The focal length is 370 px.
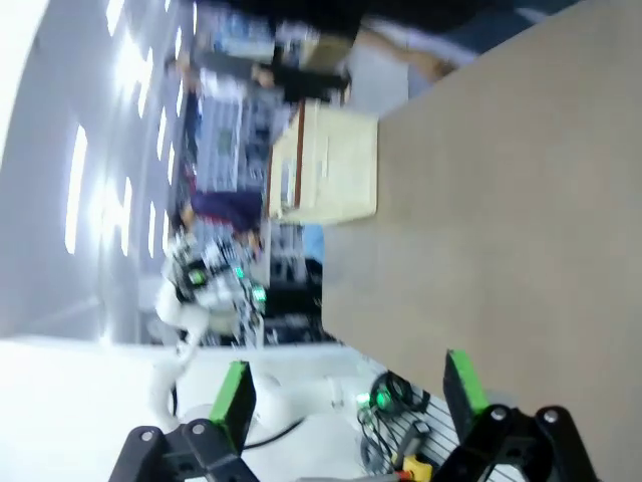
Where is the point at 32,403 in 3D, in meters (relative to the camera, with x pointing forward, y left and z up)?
(1.091, 1.146, -0.624)

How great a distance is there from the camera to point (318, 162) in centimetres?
73.3

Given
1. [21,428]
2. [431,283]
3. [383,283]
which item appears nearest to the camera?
[431,283]

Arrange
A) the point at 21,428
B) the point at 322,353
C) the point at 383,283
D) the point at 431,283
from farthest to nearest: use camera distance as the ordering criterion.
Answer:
the point at 322,353 → the point at 21,428 → the point at 383,283 → the point at 431,283

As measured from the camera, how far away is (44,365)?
3.855 ft

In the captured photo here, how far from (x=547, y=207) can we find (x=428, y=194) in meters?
0.276

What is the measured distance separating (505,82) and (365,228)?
532 mm

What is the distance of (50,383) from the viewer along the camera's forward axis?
1153 millimetres

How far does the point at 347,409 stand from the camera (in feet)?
3.177

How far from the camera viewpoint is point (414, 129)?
2.223 feet

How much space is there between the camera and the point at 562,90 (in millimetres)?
335

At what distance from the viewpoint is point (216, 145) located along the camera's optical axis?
4.619m

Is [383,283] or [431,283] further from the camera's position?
[383,283]

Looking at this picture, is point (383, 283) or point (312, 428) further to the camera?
point (312, 428)

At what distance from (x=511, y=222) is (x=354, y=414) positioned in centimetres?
74.3

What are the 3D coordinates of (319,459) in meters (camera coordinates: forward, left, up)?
(1.221, -0.034, -0.781)

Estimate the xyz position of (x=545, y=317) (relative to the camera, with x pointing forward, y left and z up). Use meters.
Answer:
(0.386, -0.294, -0.083)

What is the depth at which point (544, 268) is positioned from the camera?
1.285 ft

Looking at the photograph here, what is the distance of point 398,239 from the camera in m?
0.750

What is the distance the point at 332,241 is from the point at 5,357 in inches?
59.81

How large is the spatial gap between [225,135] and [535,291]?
4734mm

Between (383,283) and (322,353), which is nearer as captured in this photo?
(383,283)

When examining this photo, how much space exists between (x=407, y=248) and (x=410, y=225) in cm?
4.7
